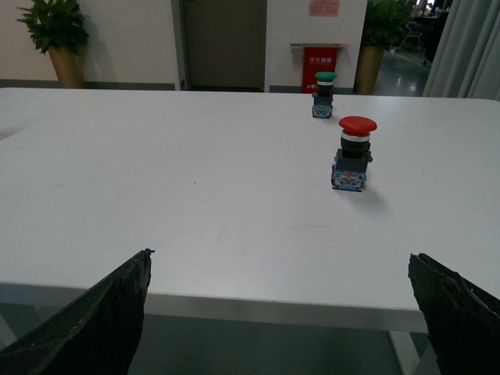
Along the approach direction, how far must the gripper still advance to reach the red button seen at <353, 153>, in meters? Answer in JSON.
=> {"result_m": 0.223}
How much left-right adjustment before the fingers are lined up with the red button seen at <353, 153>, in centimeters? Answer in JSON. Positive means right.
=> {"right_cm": 9.8}
